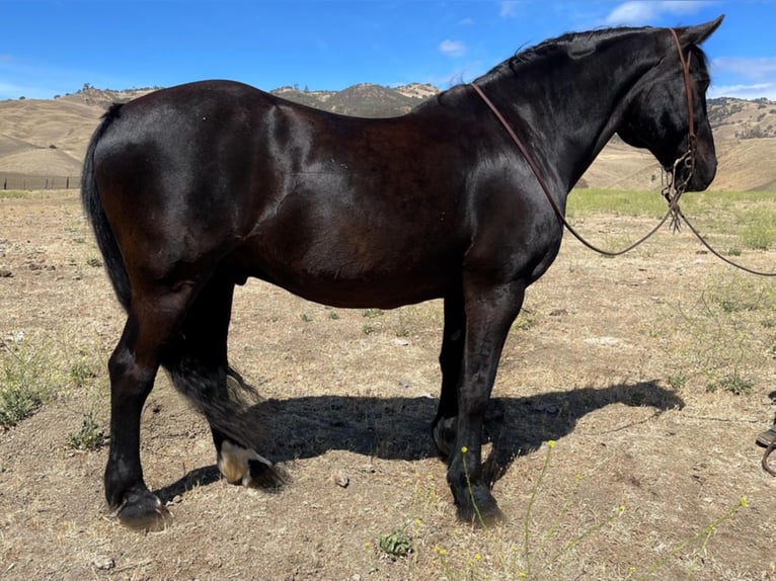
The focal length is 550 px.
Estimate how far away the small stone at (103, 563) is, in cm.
275.6
